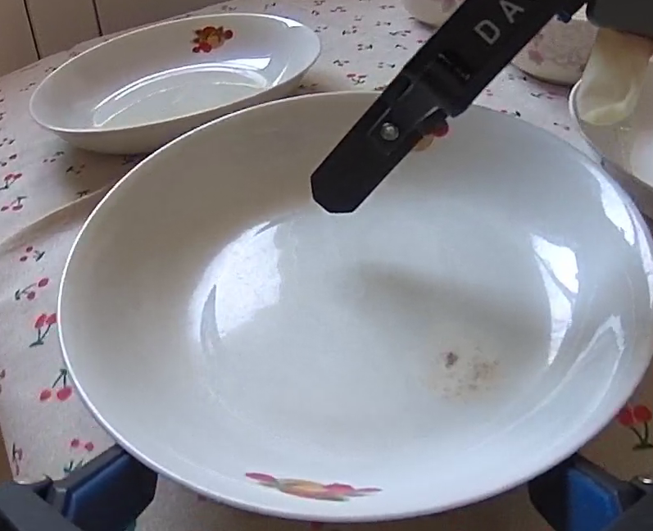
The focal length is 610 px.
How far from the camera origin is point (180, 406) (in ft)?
0.497

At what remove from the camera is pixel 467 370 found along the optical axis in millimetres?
166

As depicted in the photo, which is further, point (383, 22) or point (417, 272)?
point (383, 22)

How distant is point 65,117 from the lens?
342mm

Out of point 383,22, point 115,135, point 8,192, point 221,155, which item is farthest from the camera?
point 383,22

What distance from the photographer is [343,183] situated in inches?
6.70

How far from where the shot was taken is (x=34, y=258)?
0.856 feet

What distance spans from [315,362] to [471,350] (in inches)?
1.76

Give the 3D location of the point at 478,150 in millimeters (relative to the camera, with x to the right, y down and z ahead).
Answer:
(54, -41, 211)

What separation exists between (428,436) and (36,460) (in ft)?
0.412

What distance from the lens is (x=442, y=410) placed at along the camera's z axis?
15.7cm

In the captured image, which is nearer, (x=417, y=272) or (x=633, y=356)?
(x=633, y=356)

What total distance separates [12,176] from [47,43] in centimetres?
46.2

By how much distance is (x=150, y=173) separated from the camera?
0.204 m

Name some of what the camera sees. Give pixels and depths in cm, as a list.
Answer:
- large white plate (360, 312): 18.5 cm

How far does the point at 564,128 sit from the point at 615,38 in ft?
0.477

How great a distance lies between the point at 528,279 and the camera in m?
0.184

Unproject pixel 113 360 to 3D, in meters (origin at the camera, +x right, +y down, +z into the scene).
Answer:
(-0.057, 0.025, 0.154)
